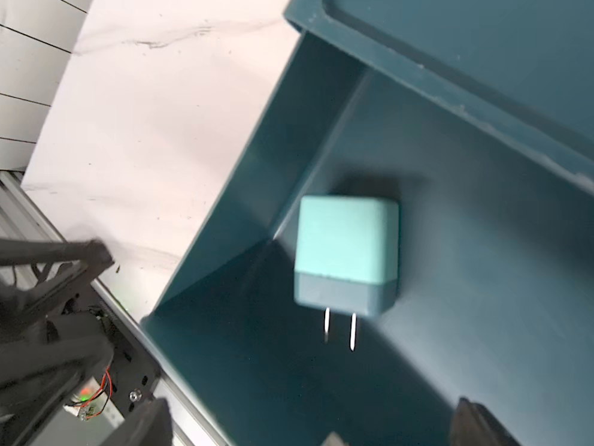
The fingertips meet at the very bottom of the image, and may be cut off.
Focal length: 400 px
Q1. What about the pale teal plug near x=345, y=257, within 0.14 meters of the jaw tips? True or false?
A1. True.

